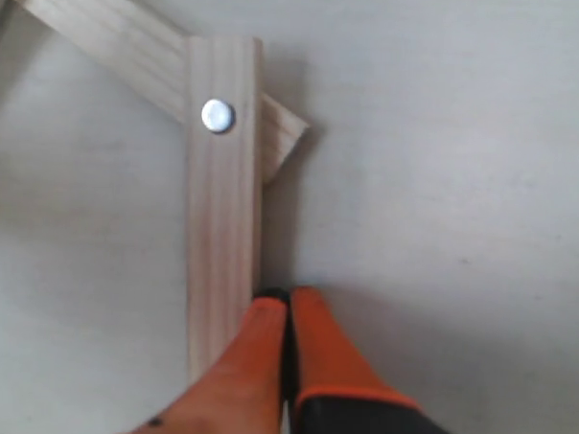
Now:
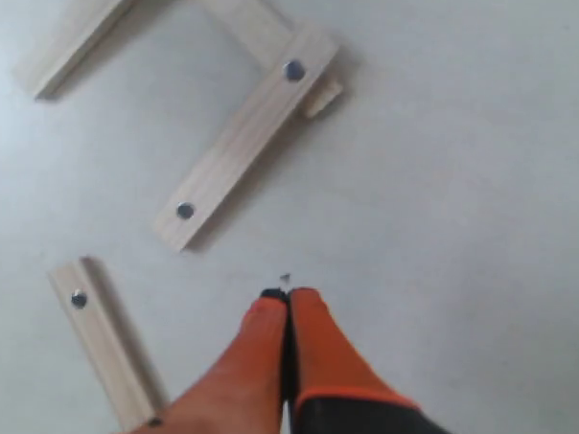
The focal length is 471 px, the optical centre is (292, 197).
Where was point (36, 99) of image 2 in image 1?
out of view
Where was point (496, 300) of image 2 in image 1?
out of view
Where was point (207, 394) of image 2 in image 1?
on the gripper
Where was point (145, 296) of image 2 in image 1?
out of view
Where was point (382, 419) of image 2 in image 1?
on the gripper
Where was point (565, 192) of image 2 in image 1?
out of view
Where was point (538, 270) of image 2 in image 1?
out of view
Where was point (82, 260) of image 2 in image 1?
out of view
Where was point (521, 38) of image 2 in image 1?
out of view
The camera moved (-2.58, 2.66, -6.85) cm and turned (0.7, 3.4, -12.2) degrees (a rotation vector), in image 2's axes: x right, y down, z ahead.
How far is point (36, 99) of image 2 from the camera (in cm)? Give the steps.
In image 1: out of view, so can't triangulate
Estimated depth ≈ 20.9 cm
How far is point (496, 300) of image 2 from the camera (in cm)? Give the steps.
In image 1: out of view, so can't triangulate
Estimated depth ≈ 18.9 cm
